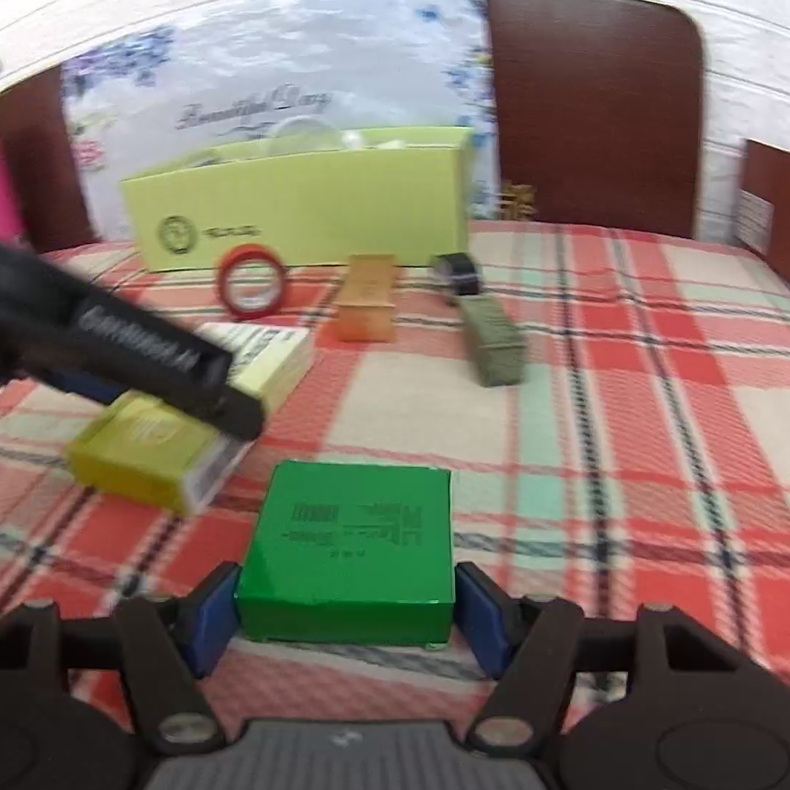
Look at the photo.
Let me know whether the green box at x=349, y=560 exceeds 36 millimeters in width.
yep
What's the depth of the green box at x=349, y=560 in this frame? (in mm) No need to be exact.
about 130 millimeters
